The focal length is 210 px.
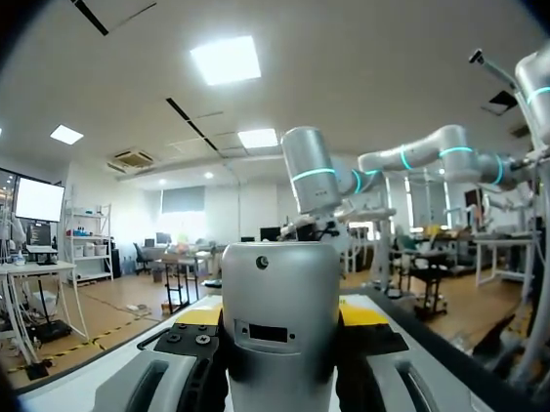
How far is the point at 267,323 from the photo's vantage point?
0.222 feet

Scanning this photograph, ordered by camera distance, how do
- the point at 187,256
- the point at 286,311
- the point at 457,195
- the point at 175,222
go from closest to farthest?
the point at 286,311 < the point at 187,256 < the point at 457,195 < the point at 175,222

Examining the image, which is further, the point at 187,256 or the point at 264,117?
the point at 264,117

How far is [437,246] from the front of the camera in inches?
77.39

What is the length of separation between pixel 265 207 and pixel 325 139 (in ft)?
7.459

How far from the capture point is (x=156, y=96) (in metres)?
1.953

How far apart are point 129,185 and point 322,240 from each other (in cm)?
587.0

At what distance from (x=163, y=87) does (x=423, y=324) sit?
108.86 inches

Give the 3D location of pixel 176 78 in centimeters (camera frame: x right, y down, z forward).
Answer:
(-108.4, -139.7, 175.4)

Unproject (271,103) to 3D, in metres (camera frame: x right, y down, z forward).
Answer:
(-0.063, -1.339, 2.480)

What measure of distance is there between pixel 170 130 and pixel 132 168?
2.160 meters

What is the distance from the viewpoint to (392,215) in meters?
1.926

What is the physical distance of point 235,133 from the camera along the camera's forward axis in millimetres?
3203

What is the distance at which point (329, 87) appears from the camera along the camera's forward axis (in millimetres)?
2111

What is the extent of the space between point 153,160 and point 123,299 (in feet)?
9.333

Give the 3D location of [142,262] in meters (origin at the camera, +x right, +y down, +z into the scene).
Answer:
(-3.514, 1.415, 4.488)

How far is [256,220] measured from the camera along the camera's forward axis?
497.2cm

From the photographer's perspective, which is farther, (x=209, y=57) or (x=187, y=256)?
(x=187, y=256)

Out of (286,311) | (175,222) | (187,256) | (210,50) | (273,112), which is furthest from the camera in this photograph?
(175,222)

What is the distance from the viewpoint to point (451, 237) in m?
2.488

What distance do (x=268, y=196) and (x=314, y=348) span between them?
5015 mm

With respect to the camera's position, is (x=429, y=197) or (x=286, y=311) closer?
(x=286, y=311)

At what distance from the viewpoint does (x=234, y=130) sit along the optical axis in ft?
10.204
